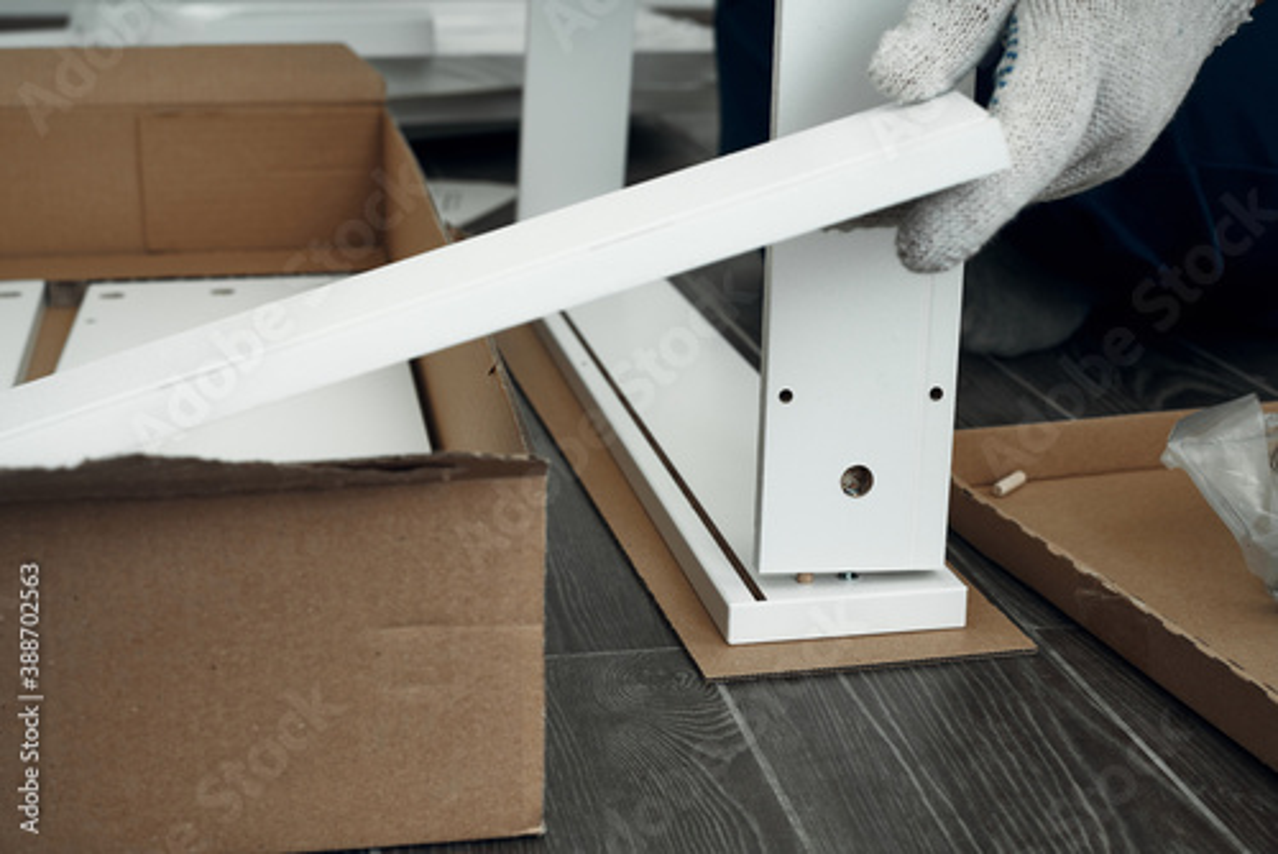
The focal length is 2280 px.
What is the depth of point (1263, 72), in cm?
152.5
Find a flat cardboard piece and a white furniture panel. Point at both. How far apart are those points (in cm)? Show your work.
Flat cardboard piece: pixel (683, 594), depth ≈ 132.0 cm
White furniture panel: pixel (269, 425), depth ≈ 142.1 cm
Gap in the image plane ≈ 27.4 cm
Depth gap = 142.1 - 132.0 = 10.1 cm
Straight-line distance = √(gap in the image plane² + depth gap²) = √(27.4² + 10.1²) = 29.2 cm
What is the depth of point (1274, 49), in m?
1.521
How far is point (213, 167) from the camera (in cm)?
165.7
